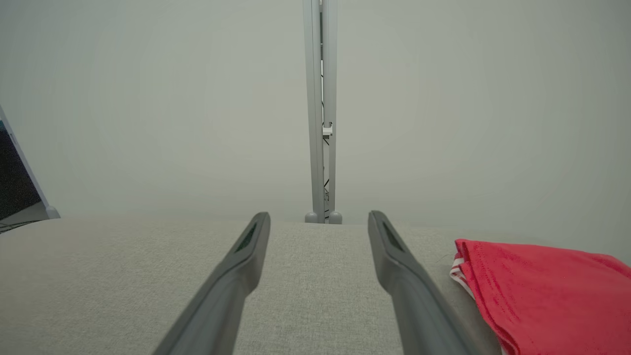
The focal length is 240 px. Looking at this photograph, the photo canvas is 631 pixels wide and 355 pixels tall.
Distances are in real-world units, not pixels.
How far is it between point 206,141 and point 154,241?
1.244 feet

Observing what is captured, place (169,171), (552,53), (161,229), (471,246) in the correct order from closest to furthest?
(471,246) → (161,229) → (552,53) → (169,171)

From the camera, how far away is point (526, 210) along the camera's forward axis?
2.103 feet

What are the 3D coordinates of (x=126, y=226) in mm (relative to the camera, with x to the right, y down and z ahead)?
(-366, 56, 467)

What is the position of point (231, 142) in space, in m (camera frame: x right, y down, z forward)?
(-0.234, -0.153, 0.685)

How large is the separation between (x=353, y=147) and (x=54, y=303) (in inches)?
24.32

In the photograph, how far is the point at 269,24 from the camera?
56.3 centimetres

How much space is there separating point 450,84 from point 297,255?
20.94 inches

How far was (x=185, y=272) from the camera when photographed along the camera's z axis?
315 millimetres

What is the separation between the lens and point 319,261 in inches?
12.99

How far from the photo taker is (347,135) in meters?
0.645

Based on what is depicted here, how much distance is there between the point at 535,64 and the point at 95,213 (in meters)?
1.350

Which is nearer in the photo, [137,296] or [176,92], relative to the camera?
[137,296]

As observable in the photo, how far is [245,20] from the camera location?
565 mm

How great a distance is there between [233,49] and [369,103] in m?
0.358

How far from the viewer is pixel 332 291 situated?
0.278 meters

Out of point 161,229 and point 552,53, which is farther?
point 552,53

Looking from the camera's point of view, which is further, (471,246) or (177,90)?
(177,90)

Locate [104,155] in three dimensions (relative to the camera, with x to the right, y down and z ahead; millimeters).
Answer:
(-657, -130, 744)

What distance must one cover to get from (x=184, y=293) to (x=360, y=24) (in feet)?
2.040

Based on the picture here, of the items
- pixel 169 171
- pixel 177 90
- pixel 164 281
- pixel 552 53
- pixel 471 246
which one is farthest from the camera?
pixel 169 171

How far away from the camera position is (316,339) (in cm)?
22.5

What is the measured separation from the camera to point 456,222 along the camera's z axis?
68.3cm
